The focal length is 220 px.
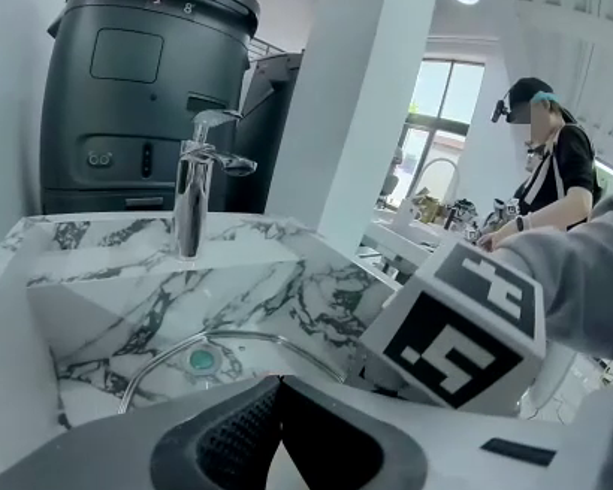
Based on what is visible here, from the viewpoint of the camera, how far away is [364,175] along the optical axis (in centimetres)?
57.5

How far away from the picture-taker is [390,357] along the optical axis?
0.379 ft

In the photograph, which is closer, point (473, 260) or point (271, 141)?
point (473, 260)

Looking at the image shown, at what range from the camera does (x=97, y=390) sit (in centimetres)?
17.1

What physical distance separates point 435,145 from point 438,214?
6.148ft

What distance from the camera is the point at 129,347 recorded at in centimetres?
23.4

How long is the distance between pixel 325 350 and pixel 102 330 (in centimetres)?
34.3

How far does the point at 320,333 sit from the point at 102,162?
2.075ft

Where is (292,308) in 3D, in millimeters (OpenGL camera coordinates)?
(-27, -126, -435)

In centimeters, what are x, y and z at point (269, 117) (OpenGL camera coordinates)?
(-14.2, 54.1, -88.6)

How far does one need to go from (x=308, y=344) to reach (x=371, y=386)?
23.5 cm

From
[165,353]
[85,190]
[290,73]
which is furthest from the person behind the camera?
[290,73]

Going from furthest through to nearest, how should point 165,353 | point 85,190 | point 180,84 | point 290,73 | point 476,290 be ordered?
point 290,73 → point 180,84 → point 85,190 → point 165,353 → point 476,290

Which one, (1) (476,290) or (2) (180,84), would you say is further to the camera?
(2) (180,84)

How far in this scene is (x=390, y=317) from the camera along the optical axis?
0.110 meters

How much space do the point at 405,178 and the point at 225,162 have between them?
5.957m

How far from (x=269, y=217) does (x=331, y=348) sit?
0.870 ft

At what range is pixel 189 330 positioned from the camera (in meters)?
0.294

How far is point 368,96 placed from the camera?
470 millimetres

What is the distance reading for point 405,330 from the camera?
0.104m

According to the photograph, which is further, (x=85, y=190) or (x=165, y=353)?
(x=85, y=190)

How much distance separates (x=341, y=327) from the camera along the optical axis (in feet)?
1.141

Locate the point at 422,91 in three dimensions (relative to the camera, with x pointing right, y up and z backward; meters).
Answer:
(2.877, 3.747, -4.821)
